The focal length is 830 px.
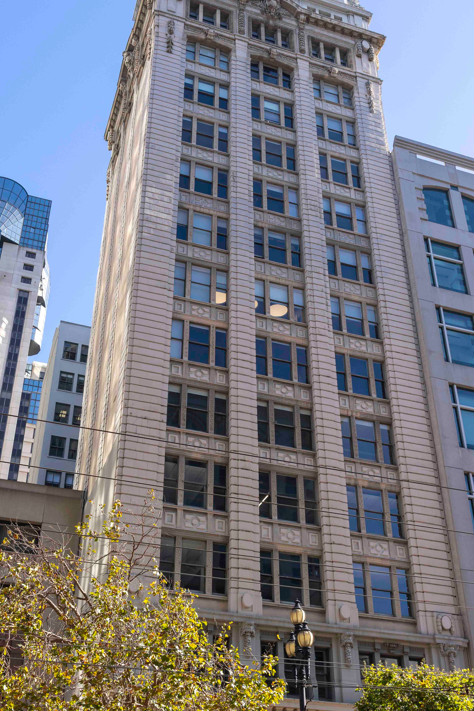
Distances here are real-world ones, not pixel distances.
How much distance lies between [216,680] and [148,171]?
94.4ft

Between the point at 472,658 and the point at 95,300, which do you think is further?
the point at 95,300

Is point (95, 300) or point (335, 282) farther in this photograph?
point (95, 300)

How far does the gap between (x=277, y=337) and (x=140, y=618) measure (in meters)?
22.3

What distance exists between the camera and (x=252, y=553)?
33.9 metres

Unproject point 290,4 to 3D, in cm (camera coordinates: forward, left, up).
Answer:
(5438, -342, 2222)

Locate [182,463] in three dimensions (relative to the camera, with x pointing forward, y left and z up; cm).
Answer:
(3548, 234, -464)

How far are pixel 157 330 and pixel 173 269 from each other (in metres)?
3.73

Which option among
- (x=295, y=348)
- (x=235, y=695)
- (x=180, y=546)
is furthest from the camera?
(x=295, y=348)

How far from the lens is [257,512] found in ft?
115

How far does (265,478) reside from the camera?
36.9 m

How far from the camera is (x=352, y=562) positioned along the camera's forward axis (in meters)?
35.7

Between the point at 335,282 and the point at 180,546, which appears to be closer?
the point at 180,546

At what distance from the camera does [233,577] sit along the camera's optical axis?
3322 centimetres

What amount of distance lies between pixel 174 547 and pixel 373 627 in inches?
365

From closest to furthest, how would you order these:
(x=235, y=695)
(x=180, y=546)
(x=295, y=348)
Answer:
(x=235, y=695) → (x=180, y=546) → (x=295, y=348)

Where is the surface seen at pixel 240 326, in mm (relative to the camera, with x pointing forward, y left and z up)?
(40061, -176, 1376)

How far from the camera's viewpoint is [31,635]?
19.1 m

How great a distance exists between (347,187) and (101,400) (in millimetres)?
18475

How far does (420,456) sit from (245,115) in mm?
21634

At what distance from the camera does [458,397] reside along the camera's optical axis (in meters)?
42.7

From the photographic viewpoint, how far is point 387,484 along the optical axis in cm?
3882

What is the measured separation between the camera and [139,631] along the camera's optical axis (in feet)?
63.7
